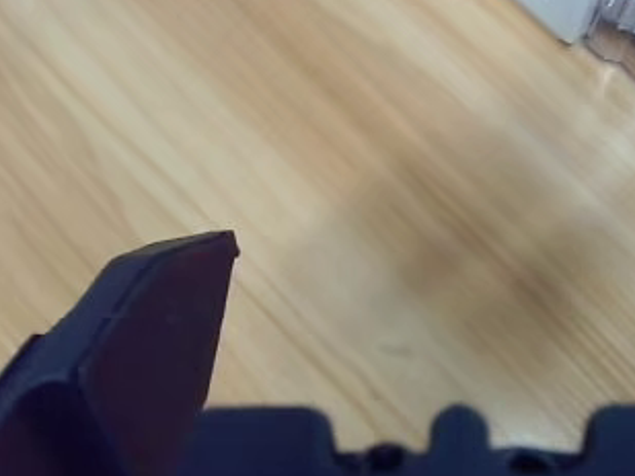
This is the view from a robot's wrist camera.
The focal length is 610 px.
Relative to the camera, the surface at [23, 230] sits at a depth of 0.298 metres.
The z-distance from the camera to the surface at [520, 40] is 0.272 metres.
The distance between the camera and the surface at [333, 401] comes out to 0.252 metres.
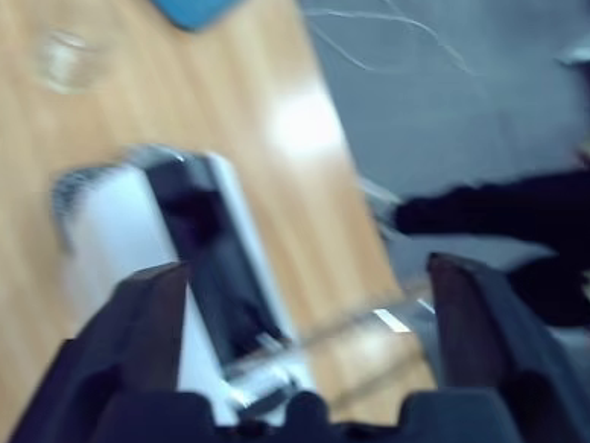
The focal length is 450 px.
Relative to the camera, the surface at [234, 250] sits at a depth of 0.295 metres.
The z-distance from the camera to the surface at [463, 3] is 2.386 metres.
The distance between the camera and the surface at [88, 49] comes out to 0.506 metres.
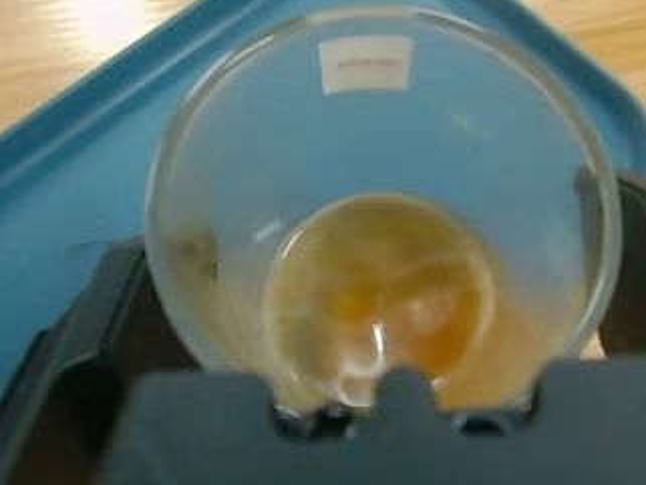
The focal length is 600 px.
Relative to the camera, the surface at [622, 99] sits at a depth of 0.216 metres.
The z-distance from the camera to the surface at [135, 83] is 0.231 metres.
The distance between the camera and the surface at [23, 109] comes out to 0.234 metres.
